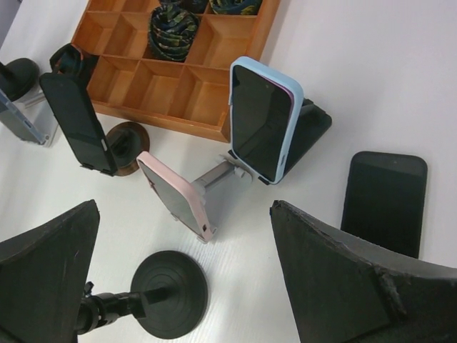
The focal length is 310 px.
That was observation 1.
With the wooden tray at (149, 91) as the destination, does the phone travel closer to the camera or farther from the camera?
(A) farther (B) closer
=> A
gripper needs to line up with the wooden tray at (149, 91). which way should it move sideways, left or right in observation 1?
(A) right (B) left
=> B
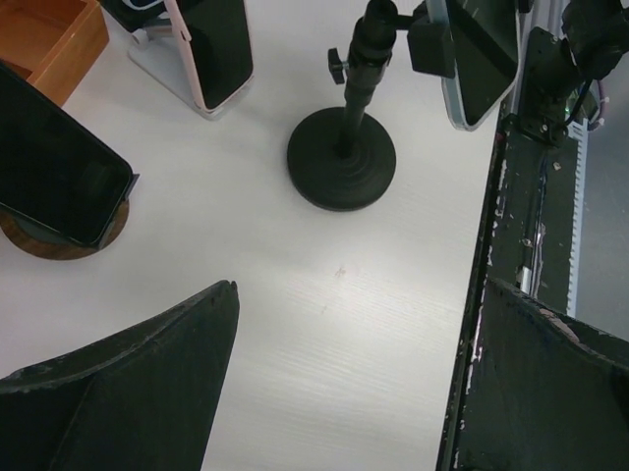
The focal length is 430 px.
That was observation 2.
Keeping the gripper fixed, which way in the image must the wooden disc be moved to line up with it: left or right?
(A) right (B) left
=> A
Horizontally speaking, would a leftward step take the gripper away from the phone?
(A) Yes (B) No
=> B
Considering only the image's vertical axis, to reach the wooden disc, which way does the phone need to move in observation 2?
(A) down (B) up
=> A
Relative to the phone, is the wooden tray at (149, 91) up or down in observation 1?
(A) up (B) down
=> A
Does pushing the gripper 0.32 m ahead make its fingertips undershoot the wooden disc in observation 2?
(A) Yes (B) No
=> B
